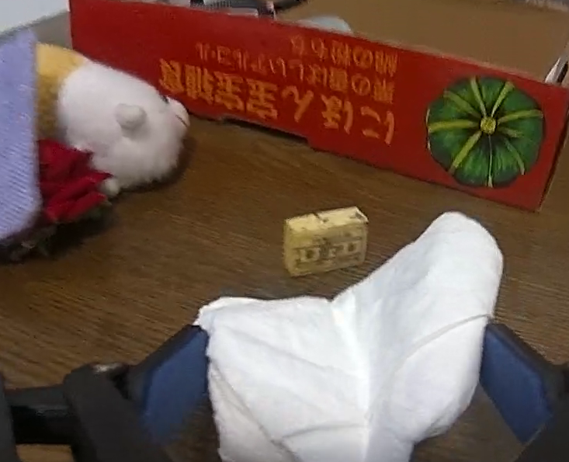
delta depth the spot at column 197, row 53 vs the spot at column 515, row 371 (centimeters)? Roughly is fine. 22cm
Depth reading at the spot at column 445, row 460 (centimeters)? Roughly is fine. 16cm
Find the distance between the spot at column 524, row 92 and the camera. (Unit: centimeters) Roughly is fine. 24cm
What's the length of the vector from the spot at column 209, row 34 to the spot at column 445, row 460 (centimeters)? Roughly is fine. 25cm
Camera-to-spot at column 122, row 54 range (centimeters)? Roughly is fine. 35cm
Depth estimate for the spot at column 209, row 34, please. (Unit: centimeters) Roughly is fine. 31cm
Distance of the spot at column 216, row 81 from camera < 20cm? No
distance from the spot at column 515, row 371 to the spot at column 197, row 53 (centimeters)? Roughly is fine. 27cm
